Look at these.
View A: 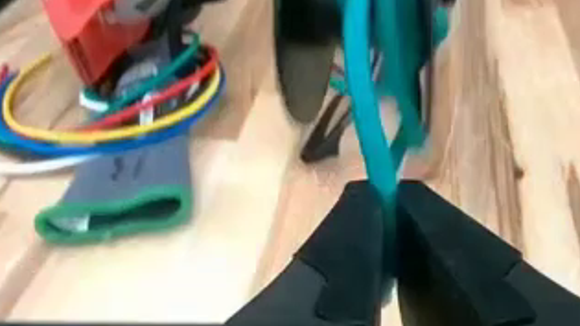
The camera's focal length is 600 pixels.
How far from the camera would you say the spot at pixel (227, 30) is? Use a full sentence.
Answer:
The camera sees the spot at pixel (227, 30) at a depth of 48.8 centimetres.
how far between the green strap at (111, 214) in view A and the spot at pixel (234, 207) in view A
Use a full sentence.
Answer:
The real-world distance between the green strap at (111, 214) in view A and the spot at pixel (234, 207) in view A is approximately 6.6 centimetres.
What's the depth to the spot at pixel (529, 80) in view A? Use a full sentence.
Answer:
Measured from the camera, the spot at pixel (529, 80) in view A is 40.0 centimetres away.
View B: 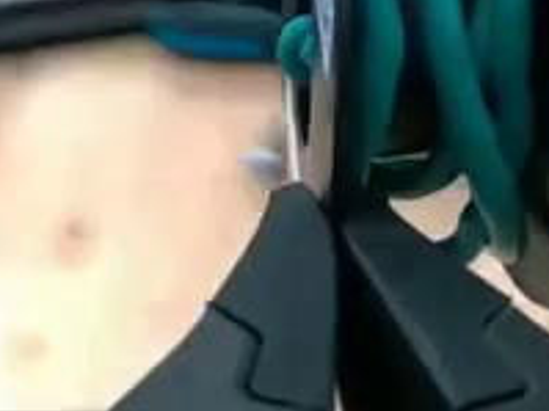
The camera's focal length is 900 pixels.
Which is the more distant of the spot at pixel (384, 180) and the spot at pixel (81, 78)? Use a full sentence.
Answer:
Out of the spot at pixel (384, 180) and the spot at pixel (81, 78), the one further from the camera is the spot at pixel (81, 78).
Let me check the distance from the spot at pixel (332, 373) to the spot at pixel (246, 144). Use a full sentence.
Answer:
The distance separating the spot at pixel (332, 373) and the spot at pixel (246, 144) is roughly 44.3 centimetres.
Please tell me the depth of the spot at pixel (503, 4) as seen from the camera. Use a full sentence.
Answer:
Looking through the camera, the spot at pixel (503, 4) is about 10.1 centimetres away.
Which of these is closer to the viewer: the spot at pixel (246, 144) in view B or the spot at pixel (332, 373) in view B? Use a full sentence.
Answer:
Between the spot at pixel (246, 144) in view B and the spot at pixel (332, 373) in view B, the one that comes first in depth is the spot at pixel (332, 373) in view B.
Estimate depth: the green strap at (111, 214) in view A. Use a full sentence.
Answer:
The green strap at (111, 214) in view A has a depth from the camera of 32.9 centimetres.
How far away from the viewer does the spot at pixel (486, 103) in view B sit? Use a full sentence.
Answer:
The spot at pixel (486, 103) in view B appears at a camera distance of 10.4 centimetres.
